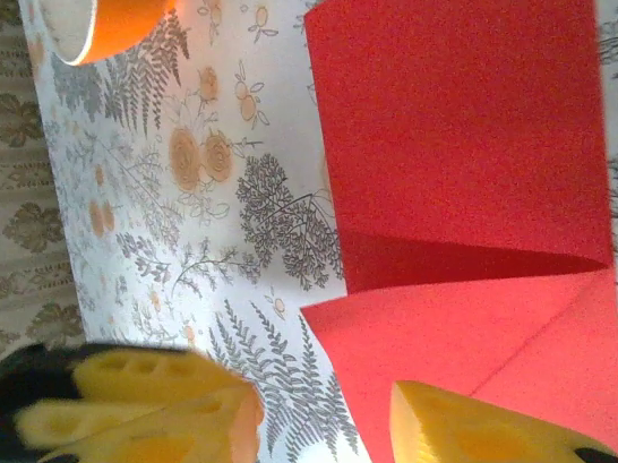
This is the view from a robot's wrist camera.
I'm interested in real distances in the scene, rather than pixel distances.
Length of the straight line joining the spot at pixel (x=34, y=196) and the spot at pixel (x=544, y=392)? Reply in plain English.

0.645 m or so.

What depth does the camera see the spot at pixel (x=212, y=194) at? Reply in plain English.

Depth: 0.266 m.

Which of the spot at pixel (x=350, y=239) and the spot at pixel (x=27, y=6) is the camera farther from? Reply in plain English.

The spot at pixel (x=27, y=6), by depth.

Judging from the image, how far is the spot at pixel (x=468, y=128) from the spot at pixel (x=27, y=6)? Reply in plain English.

Best guess: 0.542 m.

Depth-wise, which is further back, the spot at pixel (x=34, y=196) or the spot at pixel (x=544, y=392)? Reply in plain English.

The spot at pixel (x=34, y=196), by depth.

For this image, determine the depth of the spot at pixel (x=468, y=128). Reply in plain English.

It's 0.138 m away.

From the camera, how far is the spot at pixel (x=584, y=166)? Reply in plain English.

About 0.115 m.

I want to know how far the spot at pixel (x=584, y=166) is from the spot at pixel (x=212, y=194). Reply in plain English.

Straight line: 0.200 m.

